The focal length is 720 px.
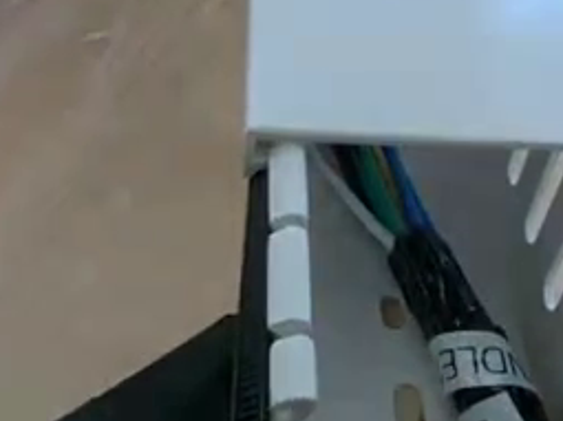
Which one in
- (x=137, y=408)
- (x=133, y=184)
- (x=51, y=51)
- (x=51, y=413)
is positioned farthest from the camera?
(x=51, y=51)

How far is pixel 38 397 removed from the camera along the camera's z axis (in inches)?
4.76

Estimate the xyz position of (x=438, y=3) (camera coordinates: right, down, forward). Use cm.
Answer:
(2.4, -3.1, 10.8)

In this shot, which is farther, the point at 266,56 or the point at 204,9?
the point at 204,9

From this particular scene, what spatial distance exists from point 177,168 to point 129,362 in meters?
0.05

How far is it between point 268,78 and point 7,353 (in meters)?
0.07

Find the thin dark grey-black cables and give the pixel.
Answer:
(453, 318)

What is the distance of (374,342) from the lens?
0.414 feet

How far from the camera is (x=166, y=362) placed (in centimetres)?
8.6

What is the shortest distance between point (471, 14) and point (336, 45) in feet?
0.07

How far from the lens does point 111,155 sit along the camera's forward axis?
0.16m

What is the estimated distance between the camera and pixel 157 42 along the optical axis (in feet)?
0.59

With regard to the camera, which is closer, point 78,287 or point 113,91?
point 78,287

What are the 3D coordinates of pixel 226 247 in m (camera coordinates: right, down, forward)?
(-0.011, 0.008, 0.143)

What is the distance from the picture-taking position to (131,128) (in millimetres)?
161

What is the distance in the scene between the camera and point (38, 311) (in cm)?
13.1

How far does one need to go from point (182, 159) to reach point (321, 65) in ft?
0.22

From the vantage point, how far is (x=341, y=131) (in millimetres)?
88
